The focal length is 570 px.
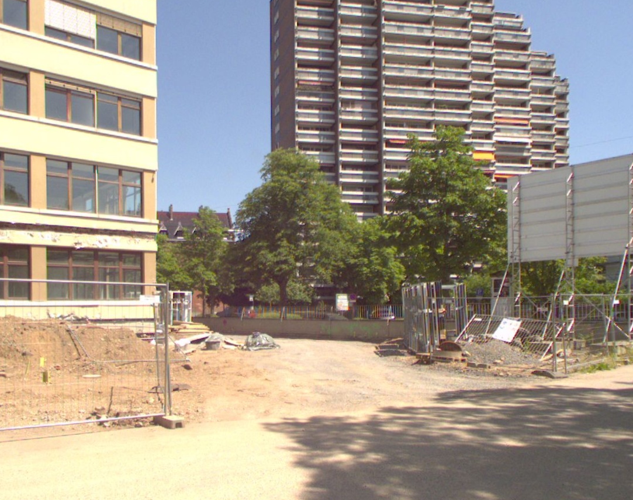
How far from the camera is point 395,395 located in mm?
11150

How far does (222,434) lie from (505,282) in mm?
42579

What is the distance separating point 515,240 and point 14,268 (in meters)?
23.6

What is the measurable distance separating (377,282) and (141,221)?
104ft

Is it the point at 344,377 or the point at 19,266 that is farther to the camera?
the point at 19,266

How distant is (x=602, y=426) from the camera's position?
8.21 metres

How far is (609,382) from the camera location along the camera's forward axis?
13.2 meters

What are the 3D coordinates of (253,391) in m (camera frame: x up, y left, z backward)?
(-2.76, 1.29, -10.90)

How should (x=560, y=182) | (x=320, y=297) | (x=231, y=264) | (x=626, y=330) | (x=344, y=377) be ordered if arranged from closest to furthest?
(x=344, y=377)
(x=626, y=330)
(x=560, y=182)
(x=231, y=264)
(x=320, y=297)

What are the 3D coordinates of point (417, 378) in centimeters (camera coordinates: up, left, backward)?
(-312, -235, -1417)

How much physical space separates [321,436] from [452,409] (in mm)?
3258

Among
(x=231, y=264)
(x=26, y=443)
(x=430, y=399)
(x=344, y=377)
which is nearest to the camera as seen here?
(x=26, y=443)

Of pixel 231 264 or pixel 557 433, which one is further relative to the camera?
pixel 231 264

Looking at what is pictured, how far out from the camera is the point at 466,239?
108 ft

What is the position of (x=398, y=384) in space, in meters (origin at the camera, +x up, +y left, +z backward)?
(-3.06, -1.80, -13.22)

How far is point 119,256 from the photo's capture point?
27.7m

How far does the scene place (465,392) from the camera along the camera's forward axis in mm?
11835

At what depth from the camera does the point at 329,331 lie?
32174 mm

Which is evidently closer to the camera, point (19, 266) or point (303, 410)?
point (303, 410)

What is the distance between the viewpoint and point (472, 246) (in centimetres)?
3027

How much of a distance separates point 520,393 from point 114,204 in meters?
26.9

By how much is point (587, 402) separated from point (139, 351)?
451 inches

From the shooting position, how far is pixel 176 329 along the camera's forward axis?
30879 mm
